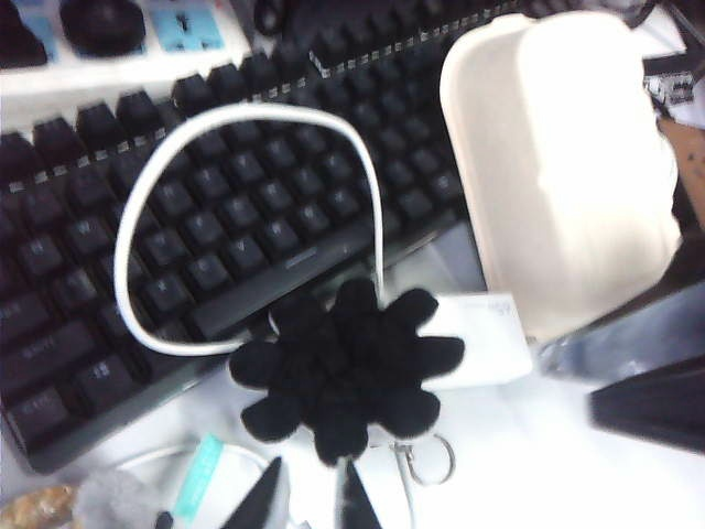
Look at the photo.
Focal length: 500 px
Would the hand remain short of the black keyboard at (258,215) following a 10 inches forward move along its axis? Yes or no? No
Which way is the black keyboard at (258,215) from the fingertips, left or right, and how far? Best guess: 4.1 centimeters to the left.
